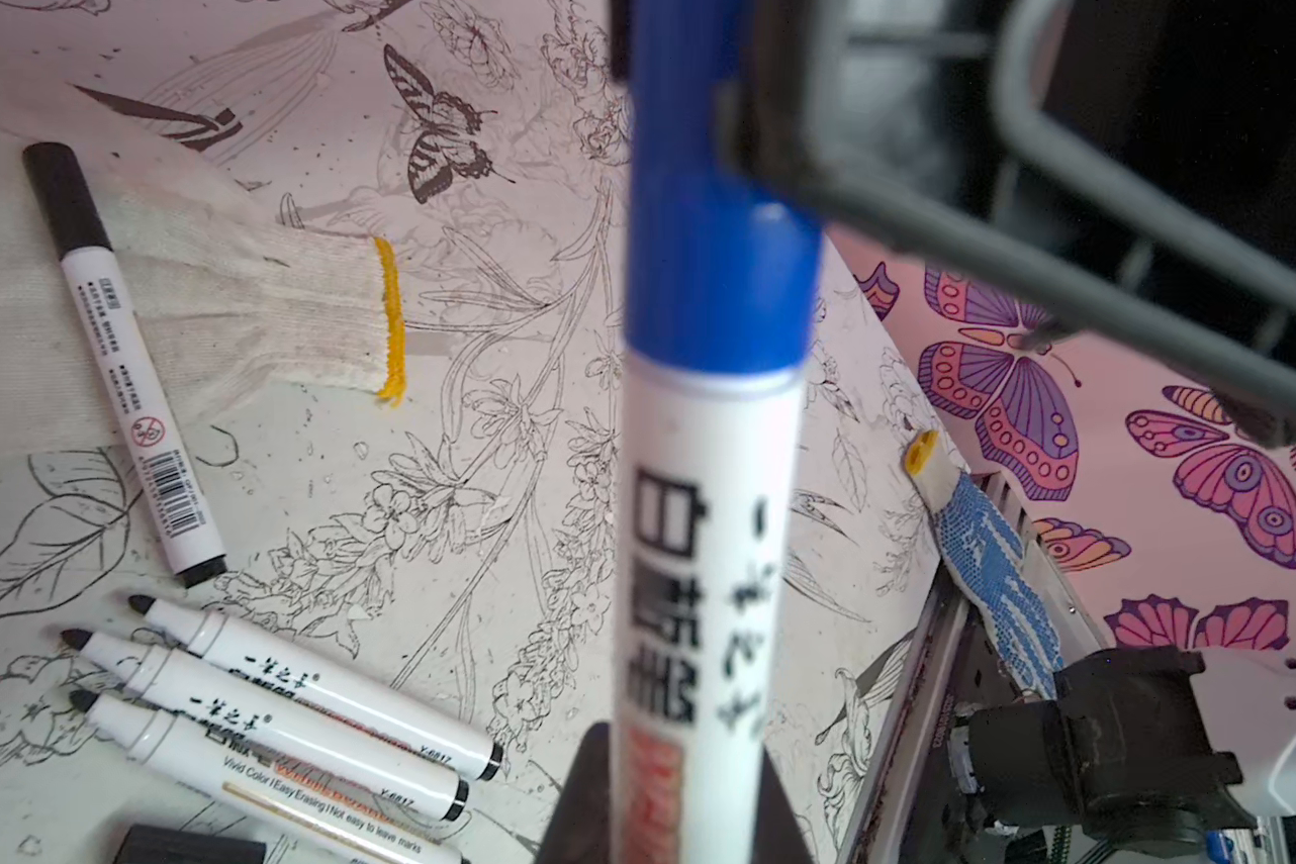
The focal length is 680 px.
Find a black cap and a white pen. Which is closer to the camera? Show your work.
Black cap: pixel (177, 862), depth ≈ 18.0 cm
White pen: pixel (230, 643), depth ≈ 20.5 cm
Comparison: 18.0 < 20.5
Answer: black cap
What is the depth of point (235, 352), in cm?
24.2
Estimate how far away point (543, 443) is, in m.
0.326
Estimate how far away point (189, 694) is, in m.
0.194
